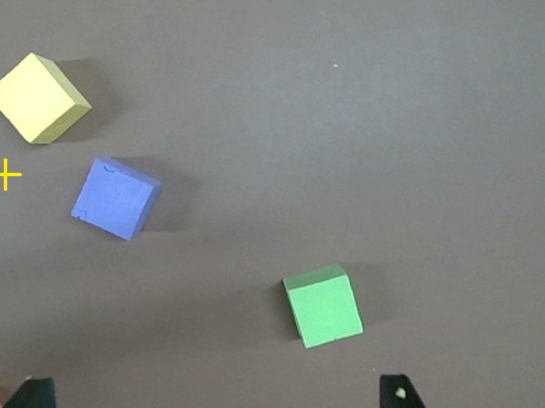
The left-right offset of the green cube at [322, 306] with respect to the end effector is 79 mm to the right.
